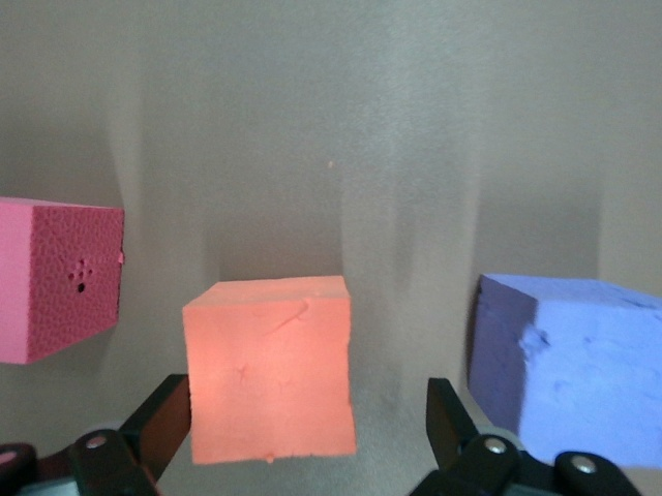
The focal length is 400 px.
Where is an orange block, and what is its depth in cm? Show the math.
Position in the image: (267, 341)
Opposite edges: (190, 375), (348, 365)
Apparent span = sqrt((348 - 190)^2 + (375 - 365)^2) = 158 px
Physical span: about 5.7 cm
Depth = focal length * physical span / apparent span = 400 * 5.7 / 158 = 14.4 cm
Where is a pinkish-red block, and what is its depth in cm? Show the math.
Position in the image: (60, 248)
Opposite edges: (62, 204), (62, 348)
Apparent span = 348 - 204 = 144 px
Physical span: about 6.1 cm
Depth = focal length * physical span / apparent span = 400 * 6.1 / 144 = 16.9 cm
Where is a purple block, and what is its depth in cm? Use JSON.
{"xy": [566, 372], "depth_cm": 14.6}
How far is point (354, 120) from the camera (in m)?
0.194
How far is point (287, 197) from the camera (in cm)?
19.8
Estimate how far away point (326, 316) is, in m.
0.141
